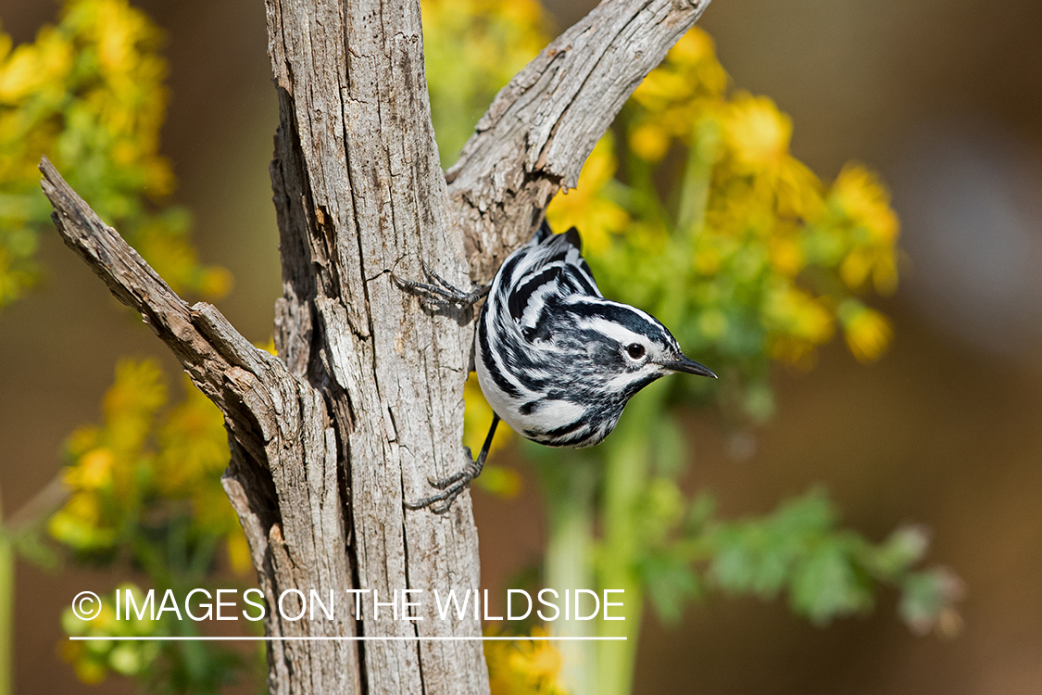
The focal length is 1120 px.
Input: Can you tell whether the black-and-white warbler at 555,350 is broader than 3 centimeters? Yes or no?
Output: yes
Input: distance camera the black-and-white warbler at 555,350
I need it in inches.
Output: about 8.4 inches
